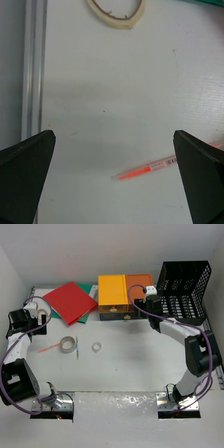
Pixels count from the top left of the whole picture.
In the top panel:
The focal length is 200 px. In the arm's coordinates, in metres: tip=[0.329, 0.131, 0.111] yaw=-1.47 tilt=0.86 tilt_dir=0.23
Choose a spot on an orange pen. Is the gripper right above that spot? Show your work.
Orange pen: pixel (148, 168)
Going straight down, the gripper lands at: (130, 122)
Error right in the image: about 0.023 m
Error up in the image: about -0.061 m
Image right, in the arm's axes = (cos(yaw), sin(yaw)) = (cos(-1.47), sin(-1.47)) = (0.101, -0.995)
Image up, in the arm's axes = (-sin(yaw), cos(yaw)) = (0.995, 0.101)
Move = error right * image right + error up * image up = 0.023 * (0.101, -0.995) + (-0.061) * (0.995, 0.101) = (-0.058, -0.029) m
Target = tip + move = (0.329, 0.131) + (-0.058, -0.029) = (0.271, 0.102) m
Distance to move = sqrt((-0.058)^2 + (-0.029)^2) = 0.065 m
Lined up (within 0.02 m)? 0.065 >= 0.02, so no
